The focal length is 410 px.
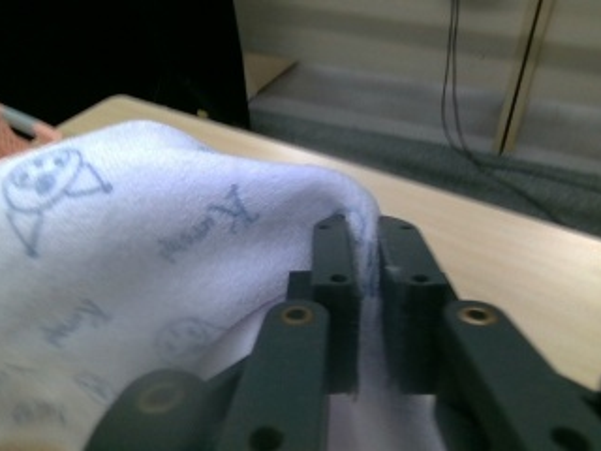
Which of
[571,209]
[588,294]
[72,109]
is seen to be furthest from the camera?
[571,209]

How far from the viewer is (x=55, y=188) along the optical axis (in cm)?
8.9

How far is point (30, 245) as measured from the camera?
8.8 centimetres

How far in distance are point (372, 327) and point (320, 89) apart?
1.979 meters

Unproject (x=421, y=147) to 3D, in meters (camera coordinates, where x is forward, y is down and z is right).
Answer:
(1.536, -0.298, 0.465)

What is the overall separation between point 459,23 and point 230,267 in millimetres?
1409

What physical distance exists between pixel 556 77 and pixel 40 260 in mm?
1465

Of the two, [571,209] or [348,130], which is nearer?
[571,209]

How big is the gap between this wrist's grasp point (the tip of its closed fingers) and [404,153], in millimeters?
1493

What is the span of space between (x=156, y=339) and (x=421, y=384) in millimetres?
66

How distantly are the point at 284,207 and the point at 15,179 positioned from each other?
5.8 cm

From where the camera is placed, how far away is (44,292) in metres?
0.091

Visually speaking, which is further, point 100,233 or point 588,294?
point 588,294

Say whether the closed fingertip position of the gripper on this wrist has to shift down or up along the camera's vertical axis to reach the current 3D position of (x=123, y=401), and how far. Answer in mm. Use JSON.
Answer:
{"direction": "down", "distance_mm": 17}

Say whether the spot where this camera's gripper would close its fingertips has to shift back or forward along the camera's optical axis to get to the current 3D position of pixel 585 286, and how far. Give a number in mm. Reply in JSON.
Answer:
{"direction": "forward", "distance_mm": 213}

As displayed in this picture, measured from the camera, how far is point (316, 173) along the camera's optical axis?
0.359 ft

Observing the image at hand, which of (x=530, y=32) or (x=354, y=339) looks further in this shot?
(x=530, y=32)

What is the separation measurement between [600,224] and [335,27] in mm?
1098

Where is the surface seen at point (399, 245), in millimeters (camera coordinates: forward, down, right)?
(91, 4, 22)

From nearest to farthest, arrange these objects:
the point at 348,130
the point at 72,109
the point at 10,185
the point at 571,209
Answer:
the point at 10,185, the point at 72,109, the point at 571,209, the point at 348,130

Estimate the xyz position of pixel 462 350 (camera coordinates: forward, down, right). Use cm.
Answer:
(6.0, 1.9, 2.4)

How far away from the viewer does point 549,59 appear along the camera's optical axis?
1175 millimetres

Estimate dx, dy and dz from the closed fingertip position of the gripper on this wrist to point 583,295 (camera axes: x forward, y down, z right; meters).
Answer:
(0.207, 0.051, 0.216)

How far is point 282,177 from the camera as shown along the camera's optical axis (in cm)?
10.5

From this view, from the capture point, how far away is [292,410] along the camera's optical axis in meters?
0.050

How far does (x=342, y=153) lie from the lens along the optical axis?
5.198ft

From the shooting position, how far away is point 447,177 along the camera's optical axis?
1.399 metres
